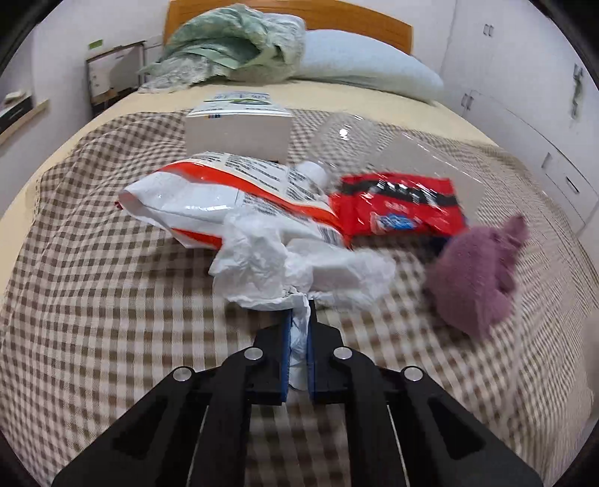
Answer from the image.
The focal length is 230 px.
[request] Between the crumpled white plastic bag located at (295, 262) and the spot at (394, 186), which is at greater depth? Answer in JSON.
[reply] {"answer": "spot at (394, 186)"}
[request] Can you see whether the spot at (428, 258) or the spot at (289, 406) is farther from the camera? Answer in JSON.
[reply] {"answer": "spot at (428, 258)"}
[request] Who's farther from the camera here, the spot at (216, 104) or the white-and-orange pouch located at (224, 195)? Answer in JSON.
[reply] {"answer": "spot at (216, 104)"}
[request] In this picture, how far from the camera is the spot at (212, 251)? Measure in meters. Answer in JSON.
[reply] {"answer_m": 0.147}
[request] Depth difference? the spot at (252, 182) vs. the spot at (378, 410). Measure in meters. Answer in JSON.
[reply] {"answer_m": 0.064}
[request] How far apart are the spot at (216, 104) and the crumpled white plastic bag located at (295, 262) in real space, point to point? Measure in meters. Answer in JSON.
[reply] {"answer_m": 0.140}
